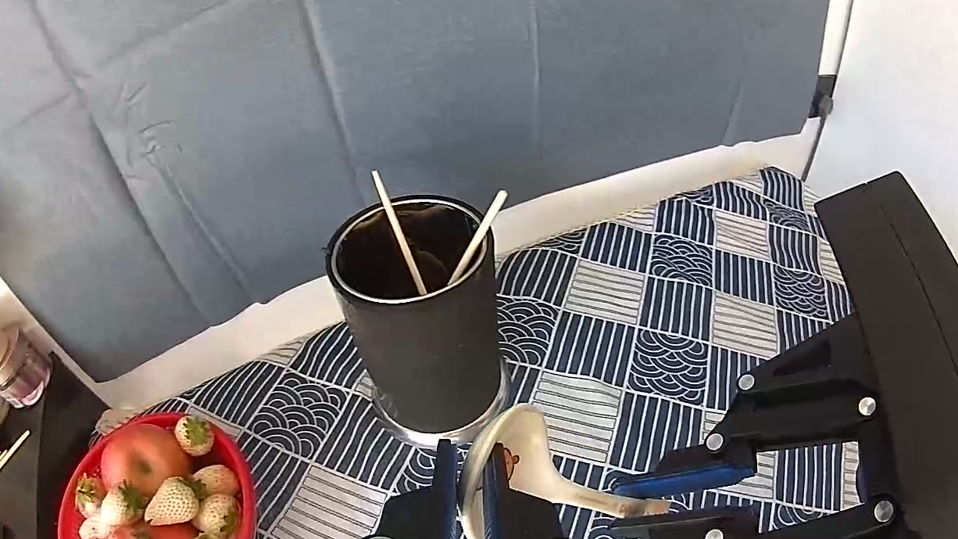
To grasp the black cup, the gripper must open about 96 mm.
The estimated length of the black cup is 178 mm.
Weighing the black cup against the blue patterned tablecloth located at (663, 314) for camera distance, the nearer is the black cup.
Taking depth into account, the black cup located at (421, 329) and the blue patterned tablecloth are 273 mm apart.
